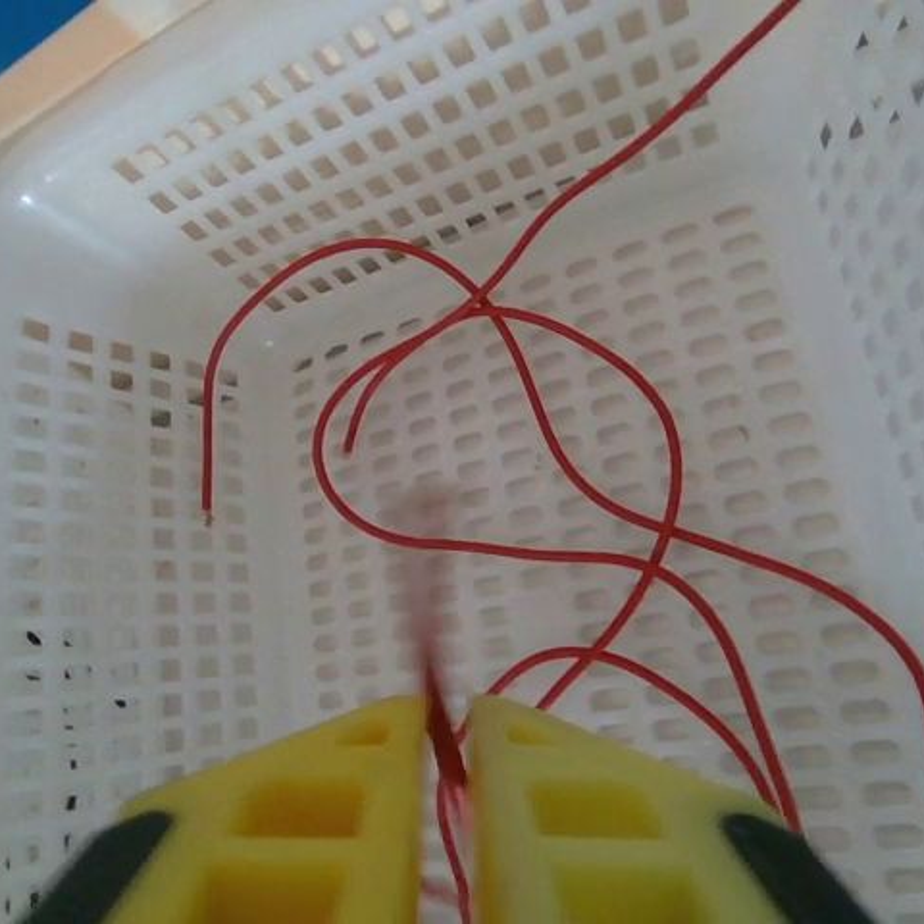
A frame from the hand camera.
* **the white perforated basket at x=821, y=264 depth (from camera):** 20.2 centimetres
* **lateral and vertical gripper move to the white perforated basket at x=821, y=264:** 10.0 centimetres right, 2.9 centimetres up
